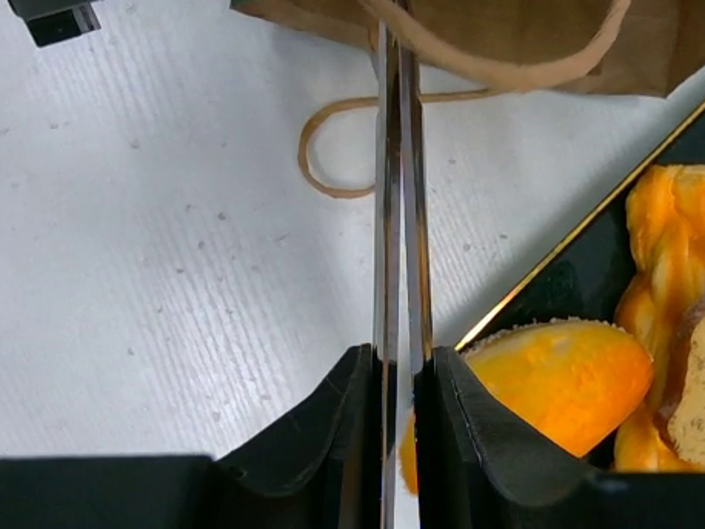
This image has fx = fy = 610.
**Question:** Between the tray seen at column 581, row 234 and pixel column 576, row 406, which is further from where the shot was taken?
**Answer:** The tray seen at column 581, row 234

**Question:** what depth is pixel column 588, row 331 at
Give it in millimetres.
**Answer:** 249 millimetres

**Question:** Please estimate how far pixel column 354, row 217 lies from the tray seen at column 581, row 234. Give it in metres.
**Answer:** 0.110 metres

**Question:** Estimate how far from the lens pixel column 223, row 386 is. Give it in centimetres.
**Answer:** 29.2 centimetres

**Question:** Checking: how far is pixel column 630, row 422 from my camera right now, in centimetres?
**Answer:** 27.1 centimetres

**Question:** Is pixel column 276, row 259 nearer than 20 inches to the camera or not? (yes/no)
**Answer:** Yes

